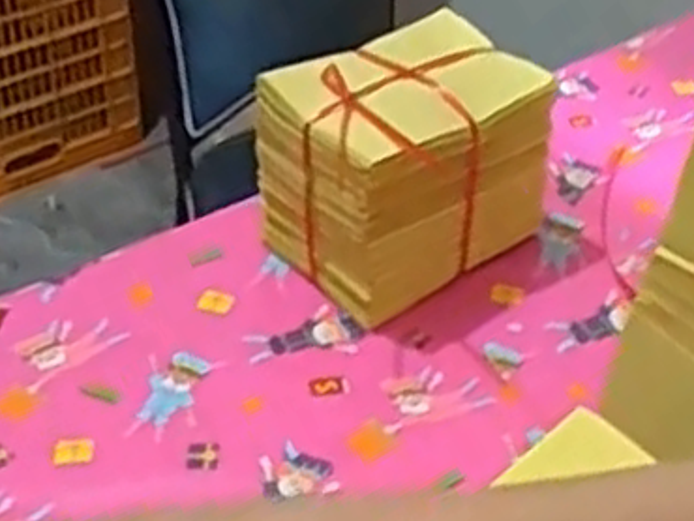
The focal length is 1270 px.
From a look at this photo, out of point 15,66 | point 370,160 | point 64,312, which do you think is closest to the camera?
point 370,160

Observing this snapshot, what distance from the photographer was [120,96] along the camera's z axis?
209.0 cm

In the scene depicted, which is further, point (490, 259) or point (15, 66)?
point (15, 66)

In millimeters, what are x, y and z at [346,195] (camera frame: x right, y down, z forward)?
(0, -38, 736)

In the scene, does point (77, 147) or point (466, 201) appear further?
point (77, 147)

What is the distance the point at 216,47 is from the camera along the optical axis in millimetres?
1481

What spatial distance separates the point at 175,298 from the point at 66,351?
8.1cm

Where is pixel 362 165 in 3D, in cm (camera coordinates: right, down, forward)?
(0.9, -5.5, 72.5)

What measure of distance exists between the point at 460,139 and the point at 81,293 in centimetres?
26.4

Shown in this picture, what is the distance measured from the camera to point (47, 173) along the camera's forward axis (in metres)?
2.128

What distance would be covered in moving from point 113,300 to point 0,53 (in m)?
1.229

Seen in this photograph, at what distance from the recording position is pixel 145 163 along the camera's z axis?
2146mm

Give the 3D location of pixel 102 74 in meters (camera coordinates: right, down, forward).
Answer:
(-0.396, -0.304, 2.052)

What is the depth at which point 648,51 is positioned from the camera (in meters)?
1.034

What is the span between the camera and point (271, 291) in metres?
0.834

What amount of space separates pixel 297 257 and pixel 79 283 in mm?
140

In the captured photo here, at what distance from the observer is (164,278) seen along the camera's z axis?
834 mm

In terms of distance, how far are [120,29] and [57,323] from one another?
129.4 centimetres

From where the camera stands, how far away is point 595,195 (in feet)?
3.001

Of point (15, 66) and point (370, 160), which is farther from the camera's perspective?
point (15, 66)

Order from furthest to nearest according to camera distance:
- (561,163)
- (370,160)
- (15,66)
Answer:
(15,66)
(561,163)
(370,160)

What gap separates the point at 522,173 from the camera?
2.691ft

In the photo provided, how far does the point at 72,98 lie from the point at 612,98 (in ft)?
4.116
